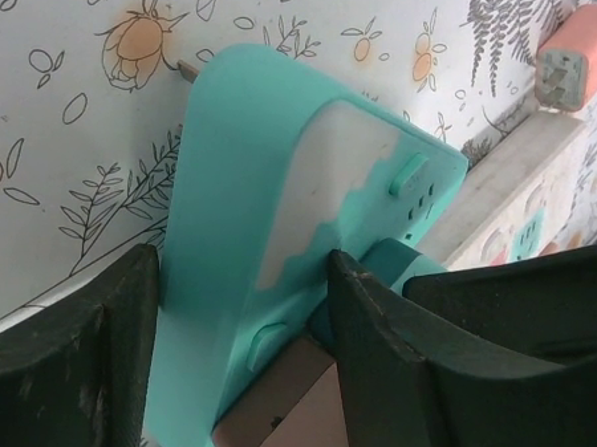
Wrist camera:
<question>Find the left/right offset of the teal socket strip at x=275, y=159 relative to the tips of the gripper. Report lengths in m. Leave out the unit. Use signs: + is right.</question>
<answer>0.007</answer>
